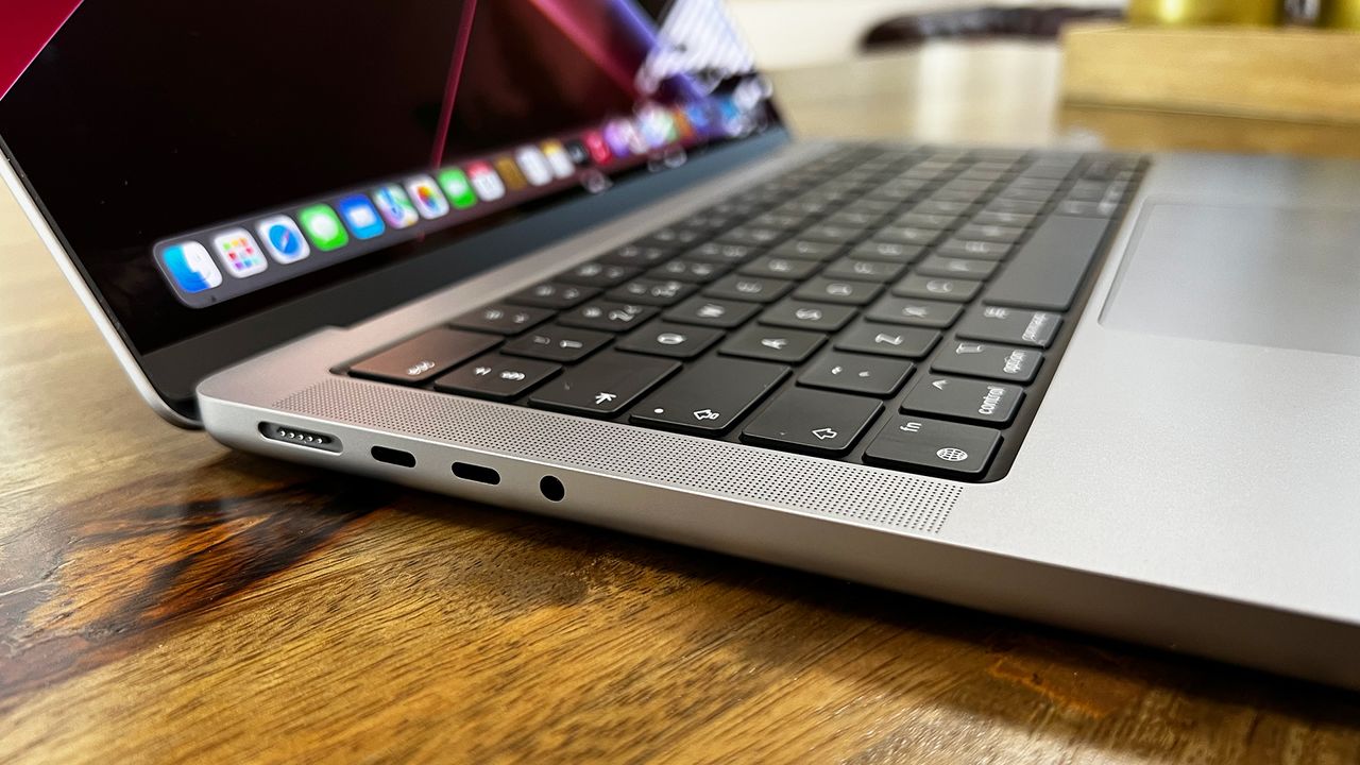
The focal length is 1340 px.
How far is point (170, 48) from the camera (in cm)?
23.7
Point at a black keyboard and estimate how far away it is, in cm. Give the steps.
Location: (817, 309)
Endpoints: (355, 374), (1095, 260)
Size in pixels = √((1095 − 355)² + (374 − 260)²) = 749 px
Physical size ≈ 13.6 cm
Depth = focal length × physical size ÷ size in pixels = 1340 × 13.6 ÷ 749 = 24.3 cm
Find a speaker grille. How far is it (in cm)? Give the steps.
Location: (640, 454)
Endpoints: (275, 405), (950, 508)
Size in pixels = √((950 − 275)² + (508 − 405)²) = 683 px
Physical size ≈ 9.5 cm
Depth = focal length × physical size ÷ size in pixels = 1340 × 9.5 ÷ 683 = 18.6 cm
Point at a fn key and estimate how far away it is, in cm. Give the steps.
Location: (933, 446)
Endpoints: (869, 444), (996, 448)
Size in pixels = √((996 − 869)² + (448 − 444)²) = 127 px
Physical size ≈ 1.7 cm
Depth = focal length × physical size ÷ size in pixels = 1340 × 1.7 ÷ 127 = 17.9 cm
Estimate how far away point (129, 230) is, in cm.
22.6
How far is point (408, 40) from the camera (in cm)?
29.1
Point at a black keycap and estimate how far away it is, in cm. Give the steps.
Location: (709, 396)
Endpoints: (631, 421), (787, 369)
Size in pixels = √((787 − 631)² + (421 − 369)²) = 164 px
Physical size ≈ 2.5 cm
Depth = focal length × physical size ÷ size in pixels = 1340 × 2.5 ÷ 164 = 20.4 cm
